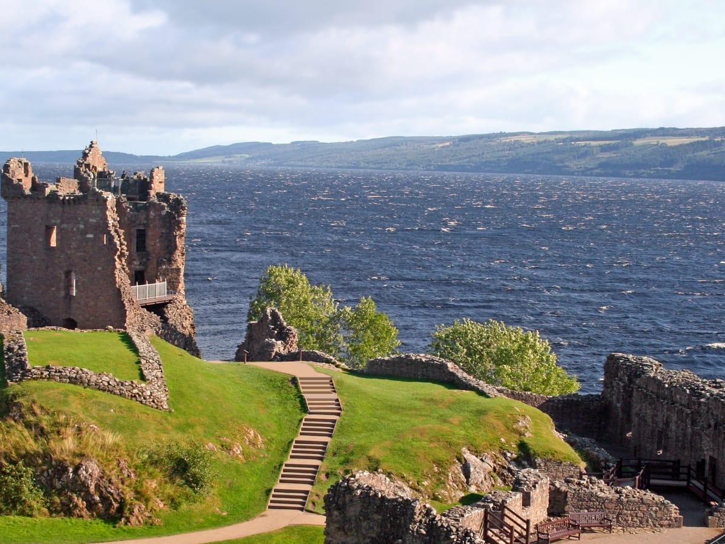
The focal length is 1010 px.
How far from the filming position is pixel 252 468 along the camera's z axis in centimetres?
4091

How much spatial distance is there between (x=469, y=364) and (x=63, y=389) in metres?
35.4

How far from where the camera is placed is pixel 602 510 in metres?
38.4

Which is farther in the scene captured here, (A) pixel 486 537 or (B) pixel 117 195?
(B) pixel 117 195

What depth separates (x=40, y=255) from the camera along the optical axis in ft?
198

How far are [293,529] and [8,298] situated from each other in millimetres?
32177

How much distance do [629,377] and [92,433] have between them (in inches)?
1200

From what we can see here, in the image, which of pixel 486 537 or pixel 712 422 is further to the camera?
pixel 712 422

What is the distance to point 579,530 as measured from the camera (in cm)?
3681

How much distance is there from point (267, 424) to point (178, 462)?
23.4 feet

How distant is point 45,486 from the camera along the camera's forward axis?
1408 inches

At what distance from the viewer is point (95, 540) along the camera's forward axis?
1325 inches

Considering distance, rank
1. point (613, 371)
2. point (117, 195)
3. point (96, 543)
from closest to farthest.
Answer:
point (96, 543), point (613, 371), point (117, 195)

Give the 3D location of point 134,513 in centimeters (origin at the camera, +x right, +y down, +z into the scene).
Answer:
(-802, 849, 3547)

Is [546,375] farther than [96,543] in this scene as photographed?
Yes

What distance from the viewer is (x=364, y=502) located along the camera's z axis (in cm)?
3111

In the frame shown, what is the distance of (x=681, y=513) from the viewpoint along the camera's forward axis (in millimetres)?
42660

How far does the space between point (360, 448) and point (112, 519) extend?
36.9 ft

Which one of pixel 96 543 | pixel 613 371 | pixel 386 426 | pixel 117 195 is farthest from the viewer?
pixel 117 195

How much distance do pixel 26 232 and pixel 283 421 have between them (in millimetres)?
24418

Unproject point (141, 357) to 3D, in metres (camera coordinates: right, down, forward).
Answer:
(-9.92, 3.82, 45.34)

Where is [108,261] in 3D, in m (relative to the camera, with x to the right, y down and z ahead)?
(-14.67, -0.59, 58.40)

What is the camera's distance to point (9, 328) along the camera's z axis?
182 feet
